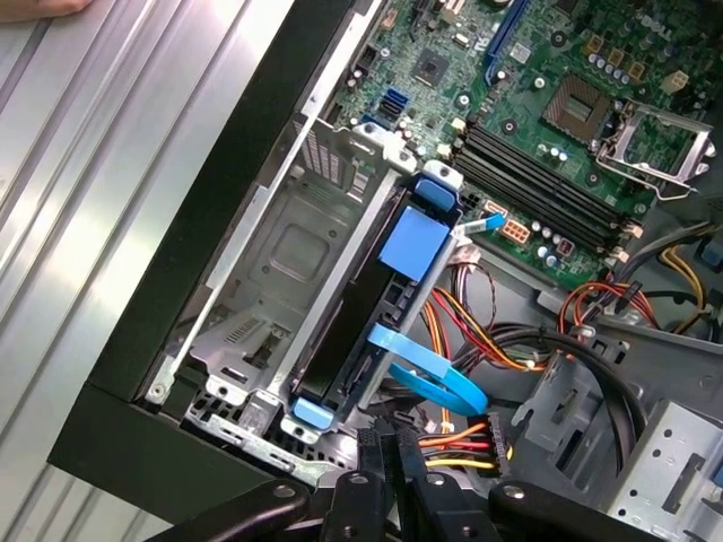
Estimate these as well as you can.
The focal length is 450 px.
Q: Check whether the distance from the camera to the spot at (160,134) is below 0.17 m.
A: No.
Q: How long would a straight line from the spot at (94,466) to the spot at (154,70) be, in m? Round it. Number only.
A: 0.28
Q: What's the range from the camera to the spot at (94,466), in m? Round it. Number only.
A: 0.17
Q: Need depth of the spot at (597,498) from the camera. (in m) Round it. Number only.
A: 0.24
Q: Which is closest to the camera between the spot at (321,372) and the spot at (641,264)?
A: spot at (321,372)
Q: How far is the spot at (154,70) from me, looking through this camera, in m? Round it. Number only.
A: 0.33
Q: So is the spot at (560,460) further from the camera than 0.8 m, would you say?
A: No.
